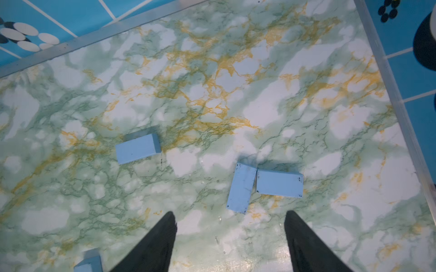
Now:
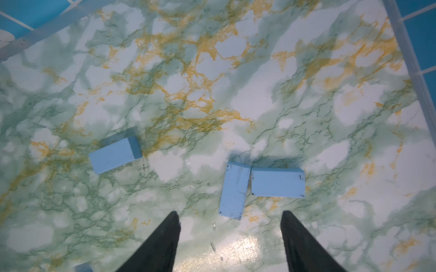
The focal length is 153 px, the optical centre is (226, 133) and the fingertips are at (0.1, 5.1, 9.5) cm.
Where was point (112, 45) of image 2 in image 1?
[146, 56]
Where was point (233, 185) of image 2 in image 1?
[241, 182]
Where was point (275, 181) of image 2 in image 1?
[277, 182]
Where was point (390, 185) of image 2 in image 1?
[375, 193]
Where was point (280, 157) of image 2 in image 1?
[282, 161]
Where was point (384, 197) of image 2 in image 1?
[370, 204]
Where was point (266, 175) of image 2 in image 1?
[270, 176]
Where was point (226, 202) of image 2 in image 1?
[233, 197]
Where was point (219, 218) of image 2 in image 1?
[225, 213]
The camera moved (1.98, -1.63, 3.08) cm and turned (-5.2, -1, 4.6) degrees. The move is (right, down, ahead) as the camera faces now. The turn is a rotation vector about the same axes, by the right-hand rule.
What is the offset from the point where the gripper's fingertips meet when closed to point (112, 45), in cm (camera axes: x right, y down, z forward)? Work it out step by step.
In image 1: (146, 56)
Lens distortion: small
With the camera's turn undone = (146, 56) rotated by (5.2, 1, -4.6) degrees = (139, 46)
Disparity in x = 139 - 112 = 27 px
Pixels from centre = 139 - 226 = -87 px
Depth = (focal length × move right - pixels from centre × move ahead) / disparity = (153 × 1.98 - (-87) × 3.08) / 27 = (302.94 - (-267.96)) / 27 = 570.9 / 27 = 21.1 cm
Right of the camera ≈ -15.9 cm
Down from the camera ≈ -11.3 cm
From the fingertips = (right, down, depth) - fingertips = (-15.9, -11.3, 21.1) - (0.1, 5.1, 9.5) = (-16.0, -16.4, 11.6) cm
Between the fingers? no
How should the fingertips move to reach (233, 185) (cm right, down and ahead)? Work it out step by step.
In image 1: (241, 182)
Lens distortion: small
With the camera's turn undone = (241, 182) rotated by (5.2, 1, -4.6) degrees = (247, 166)
Disparity in y = 166 - 185 = -19 px
Pixels from centre = 166 - 133 = 33 px
Depth = (focal length × move down - pixels from centre × move ahead) / disparity = (153 × (-1.63) - 33 × 3.08) / (-19) = (-249.39 - 101.64) / (-19) = -351.03 / (-19) = 18.5 cm
Right of the camera ≈ 0.9 cm
Down from the camera ≈ 5.9 cm
From the fingertips = (right, down, depth) - fingertips = (0.9, 5.9, 18.5) - (0.1, 5.1, 9.5) = (0.8, 0.8, 9.0) cm
Between the fingers? no
